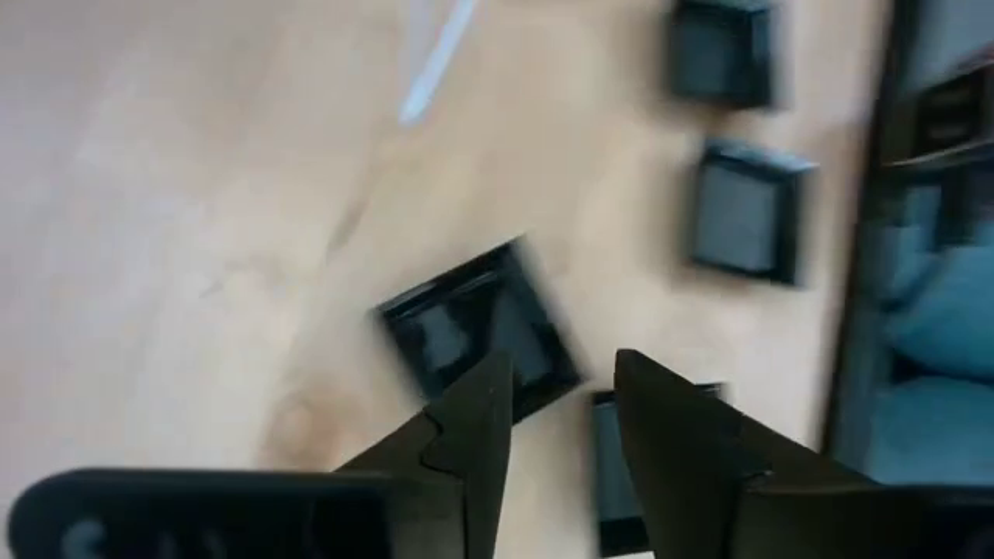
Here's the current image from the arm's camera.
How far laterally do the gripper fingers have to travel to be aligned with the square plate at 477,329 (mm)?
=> left 20 millimeters
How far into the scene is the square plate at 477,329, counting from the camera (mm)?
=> 198 millimeters
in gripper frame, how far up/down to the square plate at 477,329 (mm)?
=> down 29 millimeters
